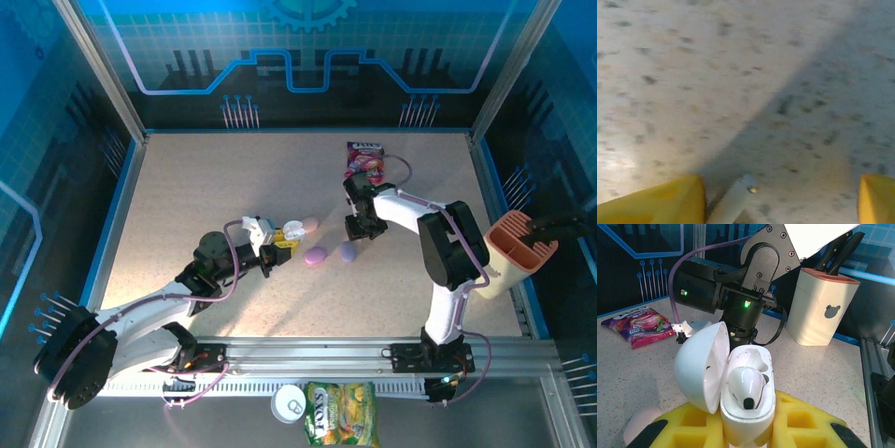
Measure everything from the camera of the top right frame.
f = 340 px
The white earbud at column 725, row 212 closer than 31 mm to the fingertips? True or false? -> True
